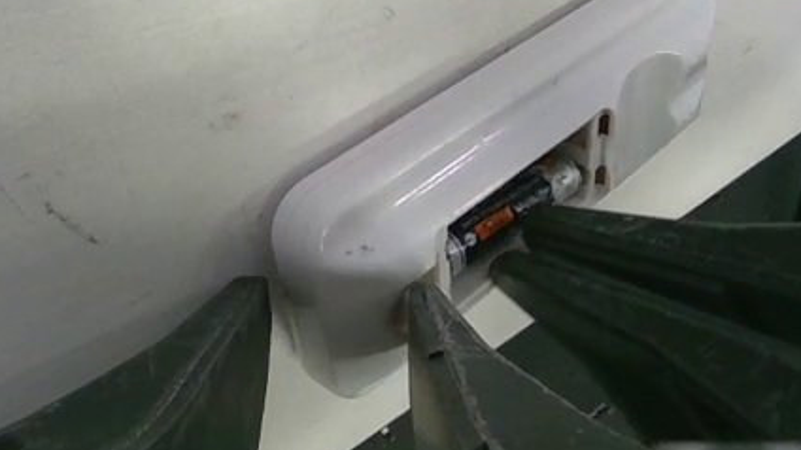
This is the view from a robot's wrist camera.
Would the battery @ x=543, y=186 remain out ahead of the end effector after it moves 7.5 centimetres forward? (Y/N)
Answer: N.
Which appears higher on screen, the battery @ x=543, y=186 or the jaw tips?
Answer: The battery @ x=543, y=186.
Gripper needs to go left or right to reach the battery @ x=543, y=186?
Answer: Right.
